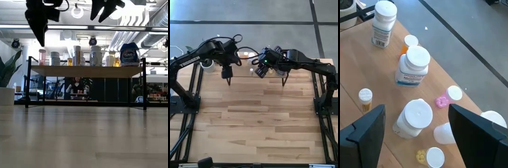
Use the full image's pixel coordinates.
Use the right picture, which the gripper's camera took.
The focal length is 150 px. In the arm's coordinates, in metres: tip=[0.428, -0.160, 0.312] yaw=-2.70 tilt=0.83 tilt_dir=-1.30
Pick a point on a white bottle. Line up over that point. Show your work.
White bottle: at (413, 116)
Going straight down, the gripper lands at: (392, 138)
Error right in the picture ≈ 0.016 m
Error up in the picture ≈ 0.018 m
Picture right, in the arm's axes = (cos(yaw), sin(yaw)) = (cos(-2.70), sin(-2.70)) = (-0.904, -0.427)
Picture up, in the arm's axes = (-sin(yaw), cos(yaw)) = (0.427, -0.904)
Move = error right × picture right + error up × picture up = 0.016 × (-0.904, -0.427) + 0.018 × (0.427, -0.904) = (-0.007, -0.023) m
Target = tip + move = (0.428, -0.160) + (-0.007, -0.023) = (0.421, -0.183) m
Length of the move = √((-0.007)² + (-0.023)²) = 0.024 m
Lined up before the move (within 0.02 m)? 0.024 ≥ 0.02, so no
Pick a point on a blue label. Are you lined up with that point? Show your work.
Blue label: at (409, 80)
Going straight down, the gripper lands at: (392, 138)
Error right in the picture ≈ 0.022 m
Error up in the picture ≈ 0.095 m
Picture right, in the arm's axes = (cos(yaw), sin(yaw)) = (cos(-2.70), sin(-2.70)) = (-0.904, -0.427)
Picture up, in the arm's axes = (-sin(yaw), cos(yaw)) = (0.427, -0.904)
Move = error right × picture right + error up × picture up = 0.022 × (-0.904, -0.427) + 0.095 × (0.427, -0.904) = (0.021, -0.095) m
Target = tip + move = (0.428, -0.160) + (0.021, -0.095) = (0.449, -0.255) m
Length of the move = √(0.021² + (-0.095)²) = 0.097 m
Lined up (within 0.02 m)? 0.097 ≥ 0.02, so no
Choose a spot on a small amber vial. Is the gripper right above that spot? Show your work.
Small amber vial: at (364, 99)
Going straight down, the gripper lands at: (392, 138)
Error right in the picture ≈ -0.048 m
Error up in the picture ≈ 0.041 m
Picture right, in the arm's axes = (cos(yaw), sin(yaw)) = (cos(-2.70), sin(-2.70)) = (-0.904, -0.427)
Picture up, in the arm's axes = (-sin(yaw), cos(yaw)) = (0.427, -0.904)
Move = error right × picture right + error up × picture up = -0.048 × (-0.904, -0.427) + 0.041 × (0.427, -0.904) = (0.061, -0.017) m
Target = tip + move = (0.428, -0.160) + (0.061, -0.017) = (0.489, -0.177) m
Length of the move = √(0.061² + (-0.017)²) = 0.063 m
Lined up (within 0.02 m)? 0.063 ≥ 0.02, so no
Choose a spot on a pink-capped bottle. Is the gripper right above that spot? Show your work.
Pink-capped bottle: at (448, 97)
Going straight down, the gripper lands at: (392, 138)
Error right in the picture ≈ 0.087 m
Error up in the picture ≈ 0.062 m
Picture right, in the arm's axes = (cos(yaw), sin(yaw)) = (cos(-2.70), sin(-2.70)) = (-0.904, -0.427)
Picture up, in the arm's axes = (-sin(yaw), cos(yaw)) = (0.427, -0.904)
Move = error right × picture right + error up × picture up = 0.087 × (-0.904, -0.427) + 0.062 × (0.427, -0.904) = (-0.052, -0.093) m
Target = tip + move = (0.428, -0.160) + (-0.052, -0.093) = (0.376, -0.253) m
Length of the move = √((-0.052)² + (-0.093)²) = 0.107 m
Lined up (within 0.02 m)? 0.107 ≥ 0.02, so no
